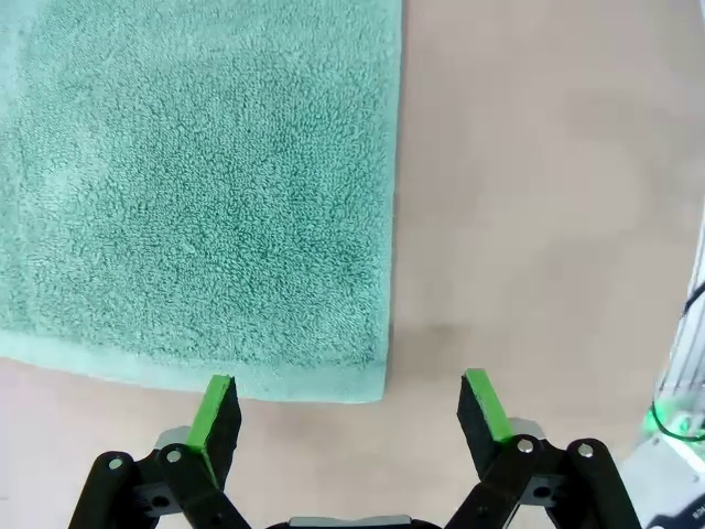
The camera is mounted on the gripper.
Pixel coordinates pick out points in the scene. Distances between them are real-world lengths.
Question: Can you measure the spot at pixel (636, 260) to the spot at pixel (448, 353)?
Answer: 9.7 cm

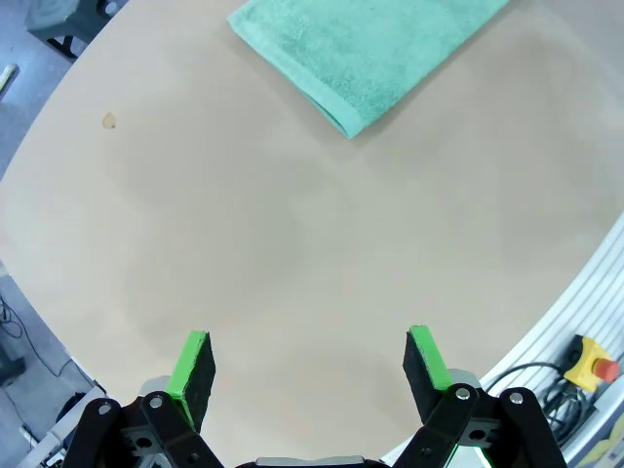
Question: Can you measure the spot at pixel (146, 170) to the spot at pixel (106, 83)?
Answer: 11.5 cm

